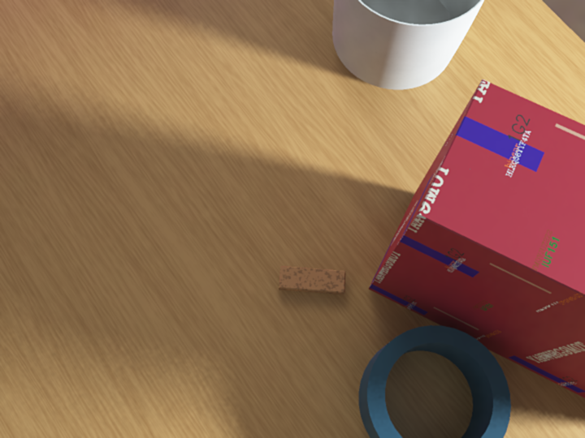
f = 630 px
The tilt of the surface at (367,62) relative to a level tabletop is 87 degrees.
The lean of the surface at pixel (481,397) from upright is 0 degrees.
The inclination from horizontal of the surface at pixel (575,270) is 0 degrees.
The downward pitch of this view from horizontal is 71 degrees.
